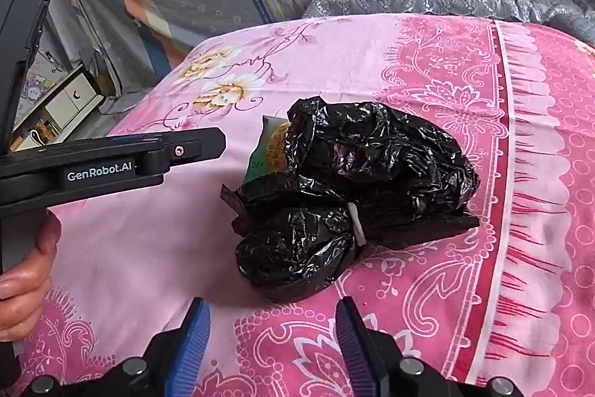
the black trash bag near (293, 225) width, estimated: 62 mm.
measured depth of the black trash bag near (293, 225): 155 mm.
